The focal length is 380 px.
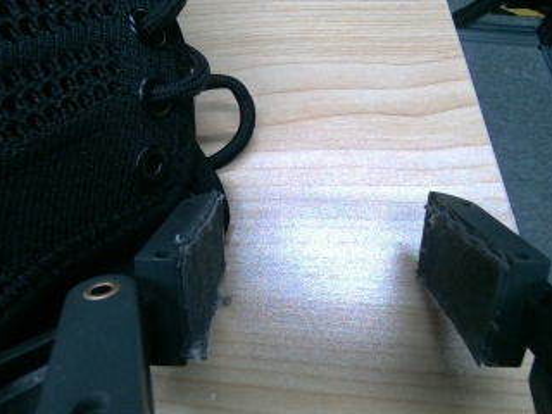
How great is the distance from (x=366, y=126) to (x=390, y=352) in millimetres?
81

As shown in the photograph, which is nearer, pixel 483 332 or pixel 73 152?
pixel 483 332

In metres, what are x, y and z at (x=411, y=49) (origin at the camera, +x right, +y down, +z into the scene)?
(0.059, -0.069, 0.160)

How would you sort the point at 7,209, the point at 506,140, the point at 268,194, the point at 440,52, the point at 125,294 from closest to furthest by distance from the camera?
the point at 125,294 → the point at 7,209 → the point at 268,194 → the point at 440,52 → the point at 506,140

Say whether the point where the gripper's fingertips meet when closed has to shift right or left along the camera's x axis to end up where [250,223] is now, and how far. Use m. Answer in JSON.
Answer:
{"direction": "left", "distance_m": 0.022}

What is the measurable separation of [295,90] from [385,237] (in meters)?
0.070

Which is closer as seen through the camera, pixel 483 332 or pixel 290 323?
pixel 483 332

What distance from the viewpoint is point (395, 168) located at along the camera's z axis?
0.441ft

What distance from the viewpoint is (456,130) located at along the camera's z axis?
0.139 m

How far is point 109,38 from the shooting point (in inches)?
4.48

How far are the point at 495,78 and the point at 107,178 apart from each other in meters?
1.129

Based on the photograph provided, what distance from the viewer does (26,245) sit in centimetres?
10.0

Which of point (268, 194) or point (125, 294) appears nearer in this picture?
point (125, 294)

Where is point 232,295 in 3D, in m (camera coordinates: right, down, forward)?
(-0.014, 0.028, 0.119)

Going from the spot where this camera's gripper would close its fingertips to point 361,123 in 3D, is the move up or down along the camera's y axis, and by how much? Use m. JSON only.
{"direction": "up", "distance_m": 0.039}

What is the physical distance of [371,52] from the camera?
0.160 metres

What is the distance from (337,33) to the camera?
167 millimetres

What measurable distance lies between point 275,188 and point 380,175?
0.125 ft

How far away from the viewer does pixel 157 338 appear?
0.071 m

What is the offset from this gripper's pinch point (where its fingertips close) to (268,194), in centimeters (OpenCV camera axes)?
(-1.6, -1.1, 2.1)

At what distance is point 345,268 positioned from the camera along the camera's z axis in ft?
0.396

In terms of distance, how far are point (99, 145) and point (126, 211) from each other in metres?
0.021

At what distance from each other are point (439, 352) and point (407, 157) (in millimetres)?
67

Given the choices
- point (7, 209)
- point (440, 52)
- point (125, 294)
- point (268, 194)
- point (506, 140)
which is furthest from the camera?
point (506, 140)

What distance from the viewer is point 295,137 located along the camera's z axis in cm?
14.2

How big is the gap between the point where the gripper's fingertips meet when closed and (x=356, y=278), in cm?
2.2

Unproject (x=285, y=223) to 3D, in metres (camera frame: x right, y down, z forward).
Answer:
(0.003, 0.006, 0.128)
